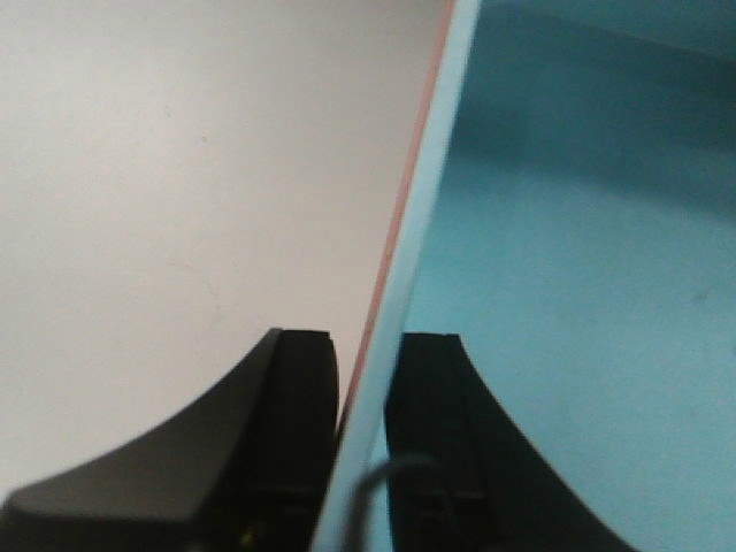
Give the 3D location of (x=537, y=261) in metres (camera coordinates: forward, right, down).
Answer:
(0.200, 0.064, 0.004)

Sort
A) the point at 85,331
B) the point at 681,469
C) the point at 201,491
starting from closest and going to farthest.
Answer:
the point at 201,491, the point at 681,469, the point at 85,331

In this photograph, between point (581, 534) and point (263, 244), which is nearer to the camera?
point (581, 534)

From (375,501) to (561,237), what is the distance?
0.355 feet

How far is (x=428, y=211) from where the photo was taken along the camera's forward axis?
0.103 metres

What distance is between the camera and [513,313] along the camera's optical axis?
0.201 m

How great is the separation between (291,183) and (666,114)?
19.2 centimetres

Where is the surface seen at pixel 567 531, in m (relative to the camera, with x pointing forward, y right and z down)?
(0.065, 0.024, 0.032)

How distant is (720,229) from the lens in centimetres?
20.4

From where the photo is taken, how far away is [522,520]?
0.216 feet

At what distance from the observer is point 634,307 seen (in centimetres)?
19.8

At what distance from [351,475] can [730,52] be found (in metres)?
0.216

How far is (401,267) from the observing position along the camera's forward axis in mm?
98

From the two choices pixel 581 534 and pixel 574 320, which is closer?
pixel 581 534

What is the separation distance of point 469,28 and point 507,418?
0.075 m

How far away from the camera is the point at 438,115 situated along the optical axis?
0.348 ft

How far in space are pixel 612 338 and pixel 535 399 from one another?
34 mm

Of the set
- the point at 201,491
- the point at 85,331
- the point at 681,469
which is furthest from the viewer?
the point at 85,331

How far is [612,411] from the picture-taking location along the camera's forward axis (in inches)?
7.69

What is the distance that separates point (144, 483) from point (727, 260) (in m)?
0.209

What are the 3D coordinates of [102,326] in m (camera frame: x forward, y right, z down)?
(0.297, -0.131, 0.039)

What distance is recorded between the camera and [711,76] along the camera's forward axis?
8.31 inches

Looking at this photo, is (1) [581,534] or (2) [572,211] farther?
(2) [572,211]
